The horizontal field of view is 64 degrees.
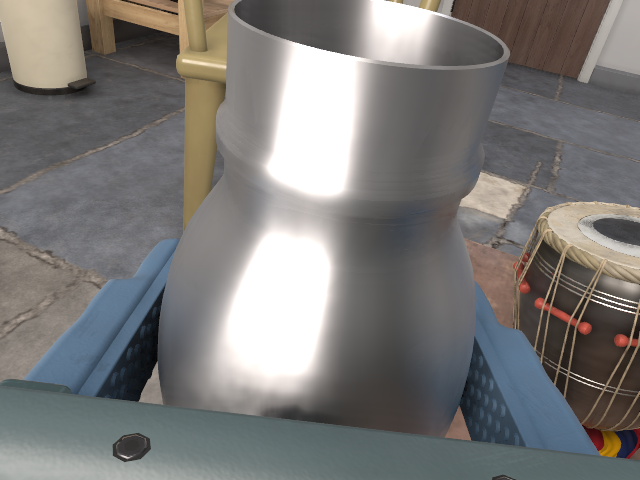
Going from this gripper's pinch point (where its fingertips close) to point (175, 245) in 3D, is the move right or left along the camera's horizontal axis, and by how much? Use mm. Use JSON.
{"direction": "left", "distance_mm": 42}

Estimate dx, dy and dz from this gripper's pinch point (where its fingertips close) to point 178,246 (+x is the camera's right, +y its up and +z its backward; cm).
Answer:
(-3.0, 1.3, 5.0)

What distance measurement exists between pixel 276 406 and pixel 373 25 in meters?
0.082

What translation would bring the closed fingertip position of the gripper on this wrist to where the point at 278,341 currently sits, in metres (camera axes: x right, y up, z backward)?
(-0.006, -0.004, 0.073)

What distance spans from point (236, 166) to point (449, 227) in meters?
0.042

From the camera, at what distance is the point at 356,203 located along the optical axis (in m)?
0.080

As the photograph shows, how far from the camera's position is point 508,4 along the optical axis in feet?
9.275

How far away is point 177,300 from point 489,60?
0.077 meters

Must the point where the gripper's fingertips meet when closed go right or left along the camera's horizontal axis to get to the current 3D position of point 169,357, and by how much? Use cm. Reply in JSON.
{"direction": "left", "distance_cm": 3.1}

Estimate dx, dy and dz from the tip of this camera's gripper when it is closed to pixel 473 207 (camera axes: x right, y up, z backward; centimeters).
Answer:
(46.0, 11.2, -135.6)

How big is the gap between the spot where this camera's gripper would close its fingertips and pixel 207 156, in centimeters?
99.8

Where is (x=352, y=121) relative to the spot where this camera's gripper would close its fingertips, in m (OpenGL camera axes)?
(0.006, 0.032, 0.089)

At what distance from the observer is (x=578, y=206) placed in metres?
0.846

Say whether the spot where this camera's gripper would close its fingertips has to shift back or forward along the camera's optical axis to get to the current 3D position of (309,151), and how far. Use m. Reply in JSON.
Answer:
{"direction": "back", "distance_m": 0.085}

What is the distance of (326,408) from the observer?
0.305 feet

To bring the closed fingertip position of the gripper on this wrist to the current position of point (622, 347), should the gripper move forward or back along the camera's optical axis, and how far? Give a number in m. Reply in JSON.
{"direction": "forward", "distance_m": 0.523}

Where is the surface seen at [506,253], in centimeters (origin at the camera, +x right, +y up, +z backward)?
(48.5, -3.5, -132.1)

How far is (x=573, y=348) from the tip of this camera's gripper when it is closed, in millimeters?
674

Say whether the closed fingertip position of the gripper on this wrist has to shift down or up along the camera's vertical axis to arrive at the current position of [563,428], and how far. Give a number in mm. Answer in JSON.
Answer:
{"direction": "down", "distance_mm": 22}

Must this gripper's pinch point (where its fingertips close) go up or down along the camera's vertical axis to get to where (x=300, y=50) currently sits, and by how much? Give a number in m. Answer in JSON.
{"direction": "up", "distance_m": 0.041}
